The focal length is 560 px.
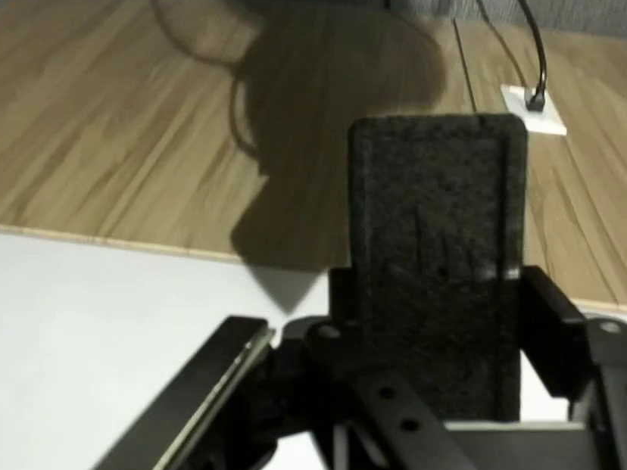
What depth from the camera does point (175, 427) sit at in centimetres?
9.3

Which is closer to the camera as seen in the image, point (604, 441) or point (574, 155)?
point (604, 441)

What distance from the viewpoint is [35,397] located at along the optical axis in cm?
44.1

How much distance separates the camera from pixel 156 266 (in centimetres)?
55.2

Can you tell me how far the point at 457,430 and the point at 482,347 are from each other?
7.4 cm

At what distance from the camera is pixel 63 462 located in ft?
1.314

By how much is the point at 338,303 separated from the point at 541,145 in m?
0.720

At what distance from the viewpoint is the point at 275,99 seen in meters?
0.837

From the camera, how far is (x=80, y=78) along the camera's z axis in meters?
0.870

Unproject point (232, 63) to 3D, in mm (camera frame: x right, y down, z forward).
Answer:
(-134, -285, 940)

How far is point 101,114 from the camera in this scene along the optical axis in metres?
0.779

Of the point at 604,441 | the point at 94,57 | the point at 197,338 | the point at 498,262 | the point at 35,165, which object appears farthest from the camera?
the point at 94,57

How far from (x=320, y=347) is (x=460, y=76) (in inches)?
35.91

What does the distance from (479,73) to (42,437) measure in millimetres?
843

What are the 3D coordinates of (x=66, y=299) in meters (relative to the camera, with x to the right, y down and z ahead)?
(-0.226, 0.059, 0.520)

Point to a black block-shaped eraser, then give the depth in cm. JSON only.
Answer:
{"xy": [438, 191], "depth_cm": 16.4}

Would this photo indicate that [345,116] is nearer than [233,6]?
Yes

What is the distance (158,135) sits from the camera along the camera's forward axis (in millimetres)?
743
